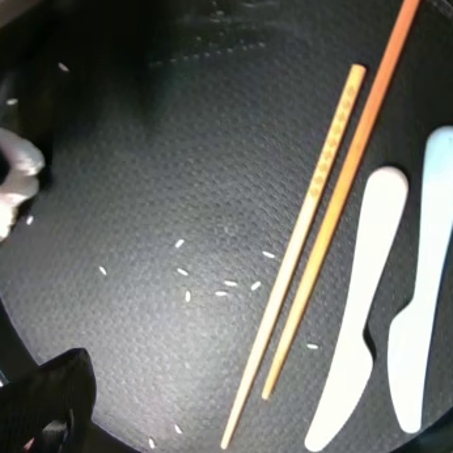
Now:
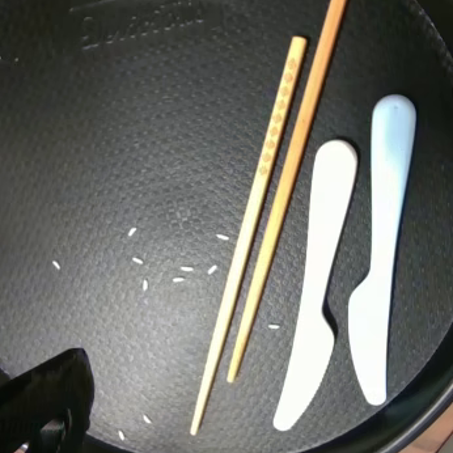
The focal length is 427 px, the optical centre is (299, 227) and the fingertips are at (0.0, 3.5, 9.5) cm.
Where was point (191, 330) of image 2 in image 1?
[230, 344]
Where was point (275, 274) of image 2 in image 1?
[318, 294]
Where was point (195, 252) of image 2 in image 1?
[240, 267]
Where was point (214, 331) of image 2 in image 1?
[252, 347]
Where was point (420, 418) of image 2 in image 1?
out of view
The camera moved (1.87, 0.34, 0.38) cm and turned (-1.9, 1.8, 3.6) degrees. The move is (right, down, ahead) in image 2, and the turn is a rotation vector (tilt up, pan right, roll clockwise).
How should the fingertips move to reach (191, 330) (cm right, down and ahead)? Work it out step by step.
Same point in image 1: (230, 344)
Lens distortion: small
Corrected for the turn = (230, 344) rotated by (1.9, -1.8, -3.6) degrees = (224, 334)
Shift in x = 224 − 191 = 33 px
Pixels from centre = 224 − 299 = -75 px
Depth = (focal length × move right − pixels from centre × move ahead) / shift = (427 × 1.87 − (-75) × 0.38) / 33 = (798.49 − (-28.5)) / 33 = 826.99 / 33 = 25.1 cm
Right of the camera = (x − centre x) × depth / focal length = (191 − 299) × 25.1 / 427 = -6.3 cm
Down from the camera = (y − centre y) × depth / focal length = (330 − 227) × 25.1 / 427 = 6.1 cm
Offset = (right, down, depth) − fingertips = (-6.3, 6.1, 25.1) − (0.0, 3.5, 9.5) = (-6.3, 2.6, 15.6) cm
Between the fingers? no
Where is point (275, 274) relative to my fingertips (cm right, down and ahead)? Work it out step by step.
Same point in image 1: (318, 294)
Lens distortion: small
Corrected for the turn = (318, 294) rotated by (1.9, -1.8, -3.6) degrees = (308, 279)
Shift in x = 308 − 275 = 33 px
Pixels from centre = 308 − 299 = 9 px
Depth = (focal length × move right − pixels from centre × move ahead) / shift = (427 × 1.87 − 9 × 0.38) / 33 = (798.49 − 3.42) / 33 = 795.07 / 33 = 24.1 cm
Right of the camera = (x − centre x) × depth / focal length = (275 − 299) × 24.1 / 427 = -1.4 cm
Down from the camera = (y − centre y) × depth / focal length = (274 − 227) × 24.1 / 427 = 2.7 cm
Offset = (right, down, depth) − fingertips = (-1.4, 2.7, 24.1) − (0.0, 3.5, 9.5) = (-1.4, -0.8, 14.6) cm
Between the fingers? no
